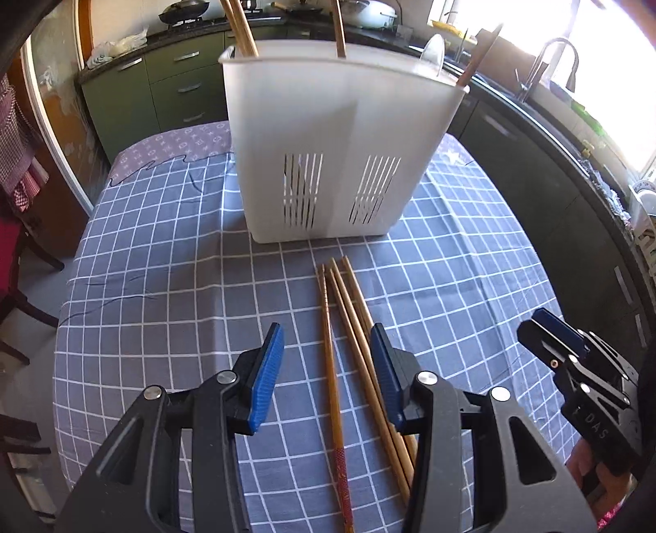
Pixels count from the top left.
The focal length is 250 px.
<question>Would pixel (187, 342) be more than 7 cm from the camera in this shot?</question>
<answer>Yes</answer>
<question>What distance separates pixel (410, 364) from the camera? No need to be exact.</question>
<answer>9 cm</answer>
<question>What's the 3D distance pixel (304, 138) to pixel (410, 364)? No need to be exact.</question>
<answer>12 cm</answer>
